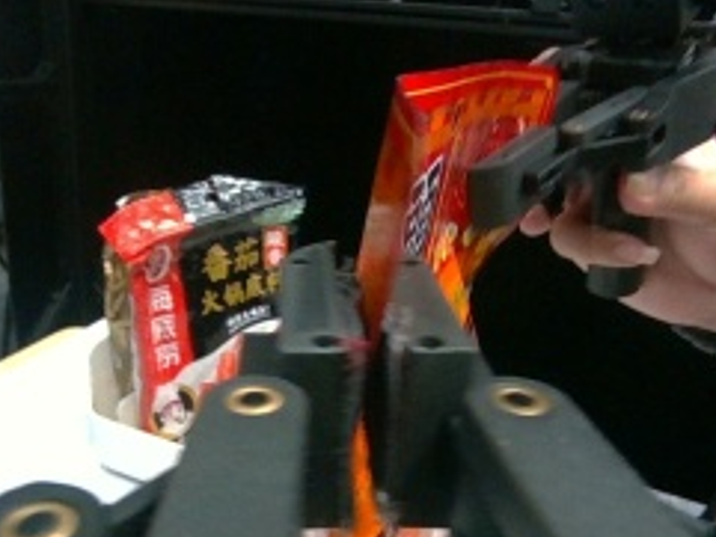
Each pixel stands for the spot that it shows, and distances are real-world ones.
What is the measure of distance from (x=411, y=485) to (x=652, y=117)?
0.185 meters

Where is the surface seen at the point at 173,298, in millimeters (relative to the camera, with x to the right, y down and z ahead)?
(-123, 20, 418)

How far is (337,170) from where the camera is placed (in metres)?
1.177

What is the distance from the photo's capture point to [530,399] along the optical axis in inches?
2.98

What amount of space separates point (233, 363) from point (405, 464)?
39.1cm

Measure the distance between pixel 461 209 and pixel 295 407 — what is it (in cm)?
14.0

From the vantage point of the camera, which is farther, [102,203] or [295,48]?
[102,203]

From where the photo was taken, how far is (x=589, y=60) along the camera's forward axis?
0.272 meters

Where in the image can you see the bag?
[447, 176]

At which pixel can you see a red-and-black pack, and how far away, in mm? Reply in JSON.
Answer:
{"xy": [200, 292], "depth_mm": 431}

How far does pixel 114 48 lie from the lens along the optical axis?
1339 mm

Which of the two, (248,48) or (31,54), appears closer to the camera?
(248,48)

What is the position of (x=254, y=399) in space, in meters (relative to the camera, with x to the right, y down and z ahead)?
(-0.012, 0.015, 0.073)

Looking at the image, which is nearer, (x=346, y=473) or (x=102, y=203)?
(x=346, y=473)

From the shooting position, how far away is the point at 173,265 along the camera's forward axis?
0.412 meters

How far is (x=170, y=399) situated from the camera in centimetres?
43.0

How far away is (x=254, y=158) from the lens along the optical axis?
4.081 feet

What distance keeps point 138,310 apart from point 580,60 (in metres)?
0.287

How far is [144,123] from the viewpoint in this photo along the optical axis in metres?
1.339
